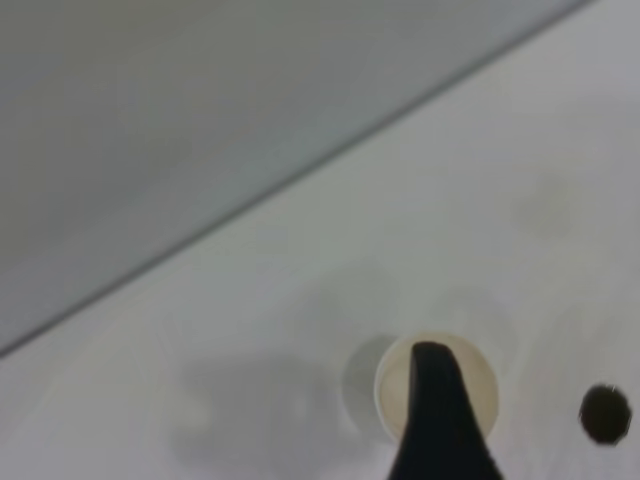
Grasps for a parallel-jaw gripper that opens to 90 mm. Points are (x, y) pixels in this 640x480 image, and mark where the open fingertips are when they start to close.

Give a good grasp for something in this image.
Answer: [[373, 351], [395, 453]]

